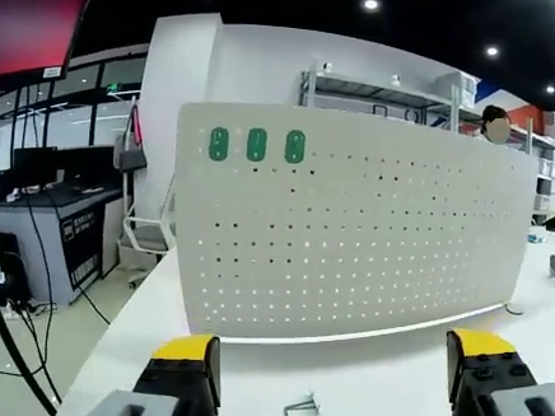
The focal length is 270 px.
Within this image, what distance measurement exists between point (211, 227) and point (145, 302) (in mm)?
294

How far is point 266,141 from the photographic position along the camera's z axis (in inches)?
13.99

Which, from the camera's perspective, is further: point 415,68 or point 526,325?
point 415,68

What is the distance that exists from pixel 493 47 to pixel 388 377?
12.507 ft

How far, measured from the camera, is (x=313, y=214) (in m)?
0.377

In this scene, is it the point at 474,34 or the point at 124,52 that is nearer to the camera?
the point at 474,34

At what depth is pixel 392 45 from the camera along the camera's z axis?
2.598 meters

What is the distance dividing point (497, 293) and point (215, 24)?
2.939 metres

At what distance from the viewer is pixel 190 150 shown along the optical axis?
0.352 m

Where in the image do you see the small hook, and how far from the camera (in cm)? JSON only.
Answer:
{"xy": [299, 407], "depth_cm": 27.4}

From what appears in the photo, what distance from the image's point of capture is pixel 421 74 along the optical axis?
2.673 m

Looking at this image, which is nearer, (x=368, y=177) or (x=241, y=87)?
(x=368, y=177)

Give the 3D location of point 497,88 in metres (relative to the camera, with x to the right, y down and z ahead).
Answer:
(3.179, -1.867, 2.725)

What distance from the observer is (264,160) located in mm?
360

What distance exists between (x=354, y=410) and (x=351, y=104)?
115.15 inches

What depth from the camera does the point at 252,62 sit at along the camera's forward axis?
2.577 m

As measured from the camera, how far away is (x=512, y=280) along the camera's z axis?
43.5 cm

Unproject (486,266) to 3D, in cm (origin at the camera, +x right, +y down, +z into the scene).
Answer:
(42.2, 12.3, 41.8)
